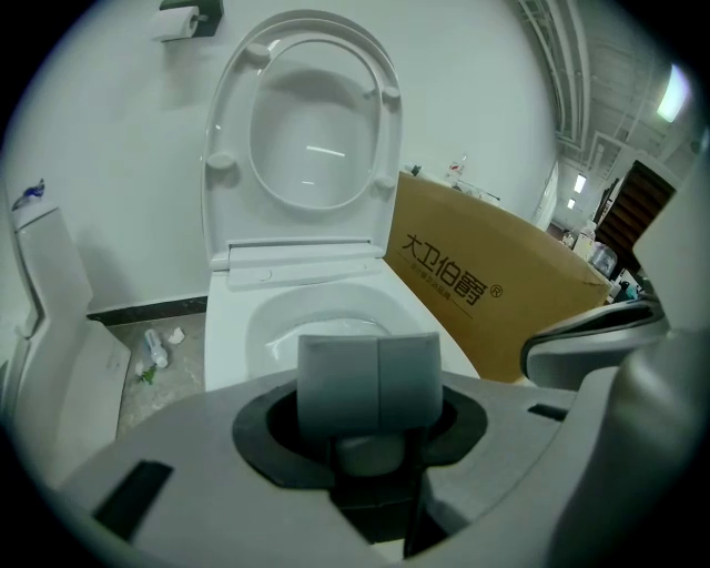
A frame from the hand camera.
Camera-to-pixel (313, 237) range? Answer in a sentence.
It's roughly 32.7 cm from the lens.

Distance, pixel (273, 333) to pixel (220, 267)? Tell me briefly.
About 15.1 cm.

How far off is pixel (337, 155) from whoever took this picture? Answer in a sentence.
It's 30.3 cm away.

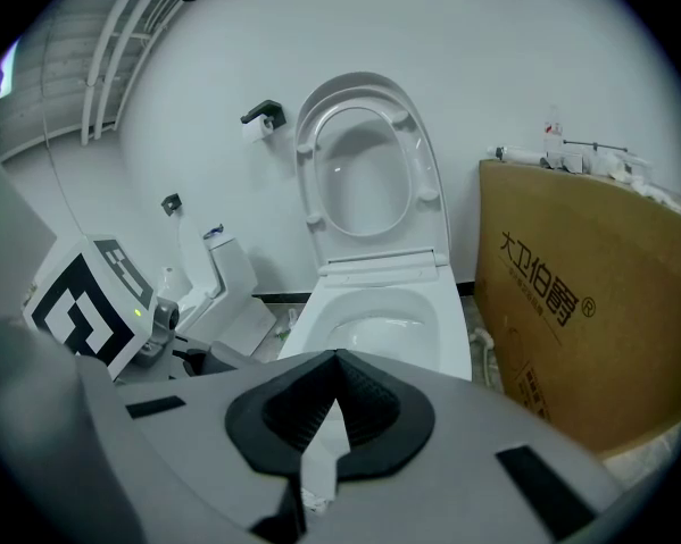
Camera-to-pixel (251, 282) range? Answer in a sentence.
It's roughly 91.4 cm from the lens.

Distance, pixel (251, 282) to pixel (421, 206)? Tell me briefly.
About 91.2 cm.

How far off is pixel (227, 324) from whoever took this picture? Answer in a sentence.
It's 79.7 cm away.

